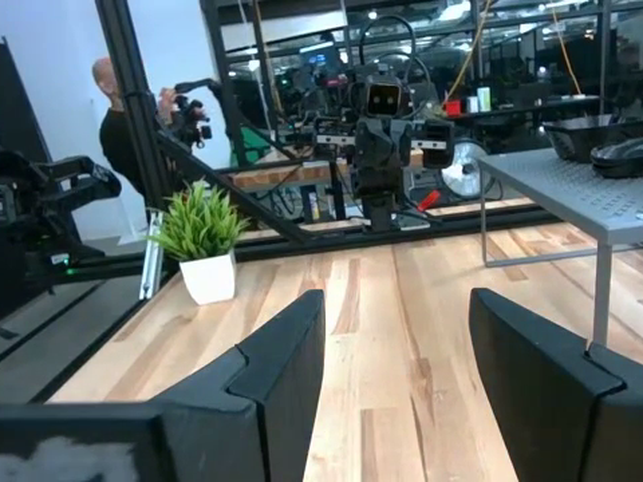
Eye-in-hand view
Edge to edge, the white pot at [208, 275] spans 6.8 centimetres.
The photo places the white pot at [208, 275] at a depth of 59.4 centimetres.
